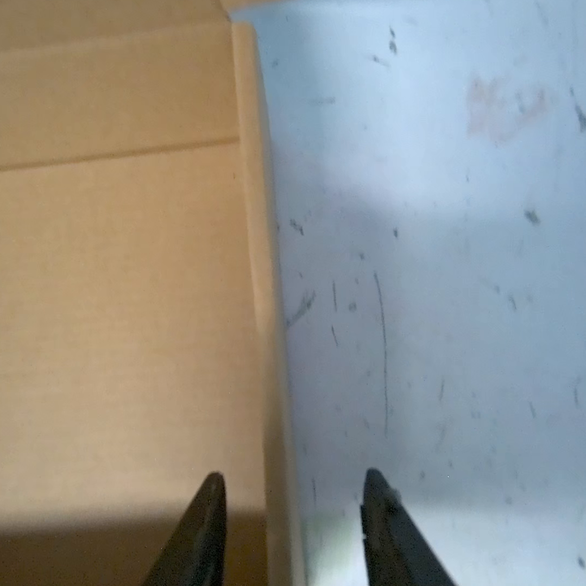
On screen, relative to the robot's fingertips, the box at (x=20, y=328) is higher.
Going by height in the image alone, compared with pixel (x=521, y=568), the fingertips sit higher.
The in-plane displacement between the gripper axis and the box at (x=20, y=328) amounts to 100 mm to the left and 11 mm up.
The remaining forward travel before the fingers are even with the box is 51 mm.
